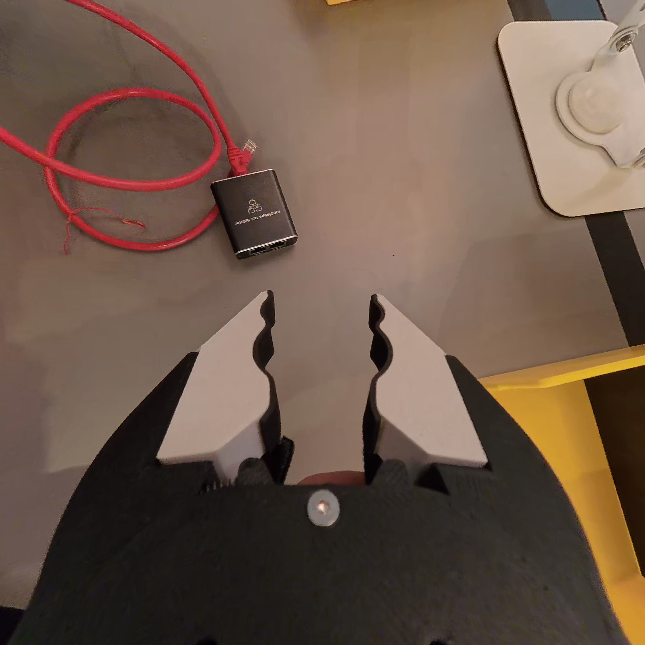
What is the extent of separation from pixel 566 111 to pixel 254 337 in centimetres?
40.2

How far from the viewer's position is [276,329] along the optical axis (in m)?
0.228

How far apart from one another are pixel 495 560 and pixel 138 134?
1.112 ft

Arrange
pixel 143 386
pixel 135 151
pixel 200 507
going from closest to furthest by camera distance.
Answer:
pixel 200 507, pixel 143 386, pixel 135 151

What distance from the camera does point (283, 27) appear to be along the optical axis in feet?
0.880

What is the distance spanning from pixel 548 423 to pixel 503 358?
0.221 feet

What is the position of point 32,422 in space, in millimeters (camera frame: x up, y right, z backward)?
(-74, -213, -199)

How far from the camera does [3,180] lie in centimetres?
22.0

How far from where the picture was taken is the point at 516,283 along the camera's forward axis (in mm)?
258

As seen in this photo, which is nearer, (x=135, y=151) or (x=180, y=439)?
(x=180, y=439)

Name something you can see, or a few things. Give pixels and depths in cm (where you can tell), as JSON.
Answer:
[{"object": "red ethernet cord", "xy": [132, 139]}, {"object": "grey worktop", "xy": [384, 174], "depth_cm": 25.9}, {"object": "black switch", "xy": [253, 213], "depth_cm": 21.3}]

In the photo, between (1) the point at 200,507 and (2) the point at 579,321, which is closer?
(1) the point at 200,507

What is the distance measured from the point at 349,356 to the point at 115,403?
18.7 cm

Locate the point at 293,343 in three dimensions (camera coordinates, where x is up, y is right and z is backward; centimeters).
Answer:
(-1.7, -2.5, -22.8)

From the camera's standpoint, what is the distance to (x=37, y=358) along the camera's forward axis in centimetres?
20.5

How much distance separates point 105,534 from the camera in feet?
0.161

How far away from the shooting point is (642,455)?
8.40 inches

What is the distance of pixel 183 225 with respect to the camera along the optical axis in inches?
9.11
